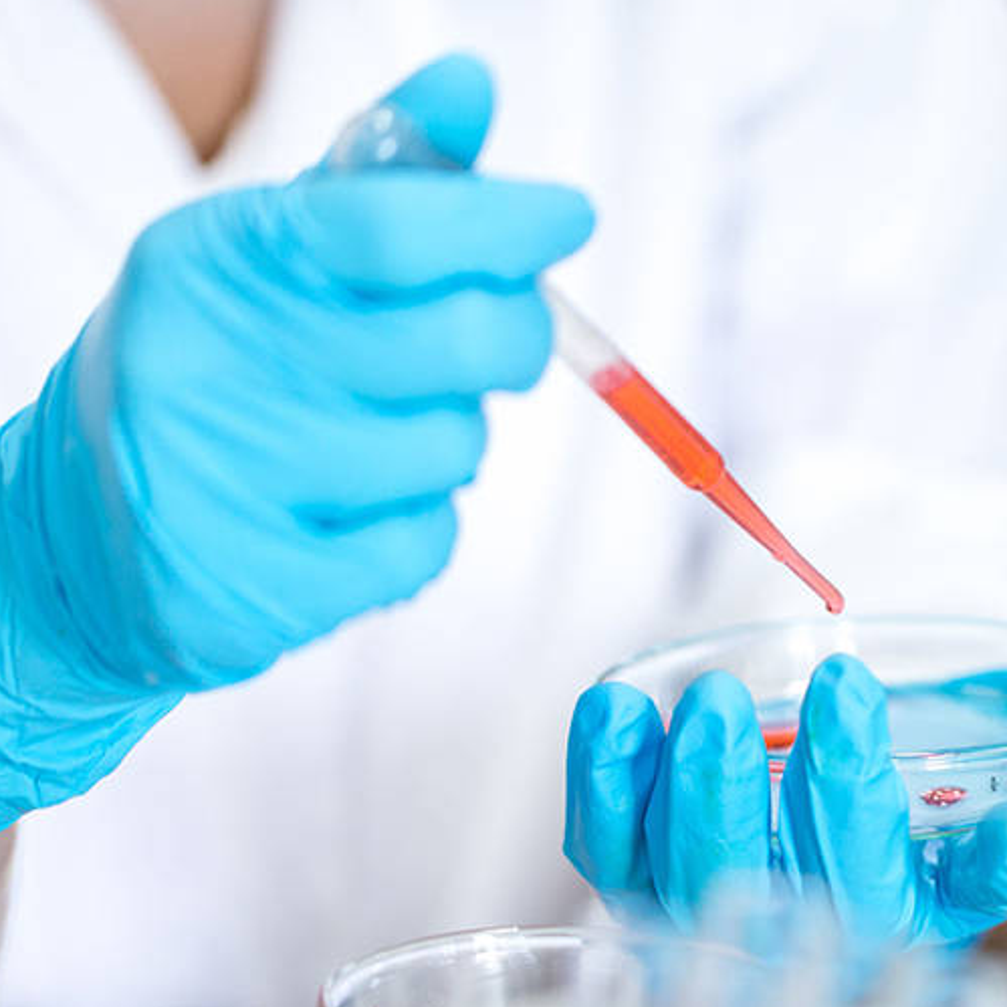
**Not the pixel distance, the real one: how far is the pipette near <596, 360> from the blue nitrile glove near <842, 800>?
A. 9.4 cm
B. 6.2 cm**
A.

